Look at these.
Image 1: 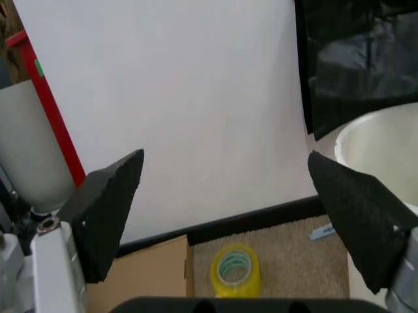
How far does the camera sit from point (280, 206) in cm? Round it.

62

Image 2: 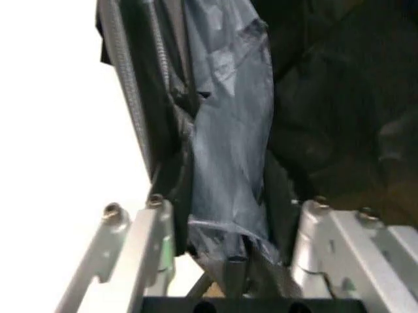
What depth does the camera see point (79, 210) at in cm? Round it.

27

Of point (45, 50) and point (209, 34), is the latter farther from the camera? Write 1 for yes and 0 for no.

0

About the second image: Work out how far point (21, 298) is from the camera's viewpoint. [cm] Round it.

28

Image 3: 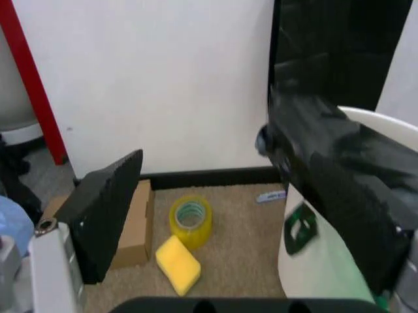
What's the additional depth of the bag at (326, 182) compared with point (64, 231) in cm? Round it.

3

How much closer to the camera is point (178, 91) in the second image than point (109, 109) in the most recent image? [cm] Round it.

48

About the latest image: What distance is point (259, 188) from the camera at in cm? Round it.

72

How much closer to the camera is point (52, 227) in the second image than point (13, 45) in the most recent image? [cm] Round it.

39

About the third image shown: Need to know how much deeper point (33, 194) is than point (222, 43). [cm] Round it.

14

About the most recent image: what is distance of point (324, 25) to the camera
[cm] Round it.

50

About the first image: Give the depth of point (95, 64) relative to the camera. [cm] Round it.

51

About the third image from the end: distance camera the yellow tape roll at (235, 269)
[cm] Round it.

56

